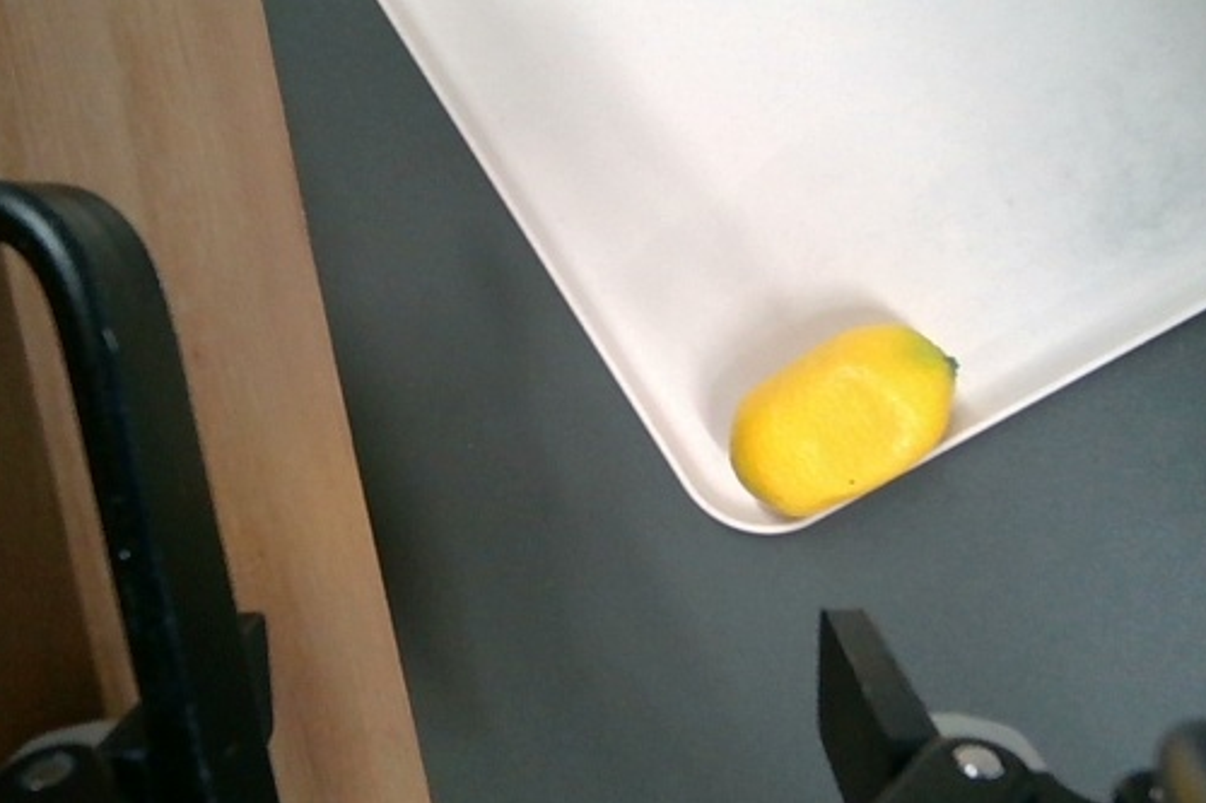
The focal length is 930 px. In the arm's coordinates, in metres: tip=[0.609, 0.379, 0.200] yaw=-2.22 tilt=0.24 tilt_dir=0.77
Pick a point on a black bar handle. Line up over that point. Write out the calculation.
Black bar handle: pixel (211, 770)
Where the gripper would land: (705, 393)
Offset right in the image: about -0.021 m
Offset up in the image: about 0.006 m (as if seen from straight overhead; perspective puts the point's pixel below the landing spot)
Image right, in the arm's axes = (cos(yaw), sin(yaw)) = (cos(-2.22), sin(-2.22)) = (-0.605, -0.797)
Image up, in the arm's axes = (-sin(yaw), cos(yaw)) = (0.797, -0.605)
Move = offset right * image right + offset up * image up = -0.021 * (-0.605, -0.797) + 0.006 * (0.797, -0.605) = (0.017, 0.013) m
Goal = tip + move = (0.609, 0.379) + (0.017, 0.013) = (0.626, 0.392) m
Length of the move = sqrt(0.017^2 + 0.013^2) = 0.021 m
Lined up already (within 0.02 m)? 0.021 >= 0.02, so no
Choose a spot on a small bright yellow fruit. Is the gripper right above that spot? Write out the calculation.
Small bright yellow fruit: pixel (855, 413)
Where the gripper would land: (705, 393)
Offset right in the image: about 0.055 m
Offset up in the image: about 0.003 m
Image right, in the arm's axes = (cos(yaw), sin(yaw)) = (cos(-2.22), sin(-2.22)) = (-0.605, -0.797)
Image up, in the arm's axes = (-sin(yaw), cos(yaw)) = (0.797, -0.605)
Move = offset right * image right + offset up * image up = 0.055 * (-0.605, -0.797) + 0.003 * (0.797, -0.605) = (-0.031, -0.046) m
Goal = tip + move = (0.609, 0.379) + (-0.031, -0.046) = (0.578, 0.333) m
Length of the move = sqrt((-0.031)^2 + (-0.046)^2) = 0.055 m
Lined up (within 0.02 m)? 0.055 >= 0.02, so no
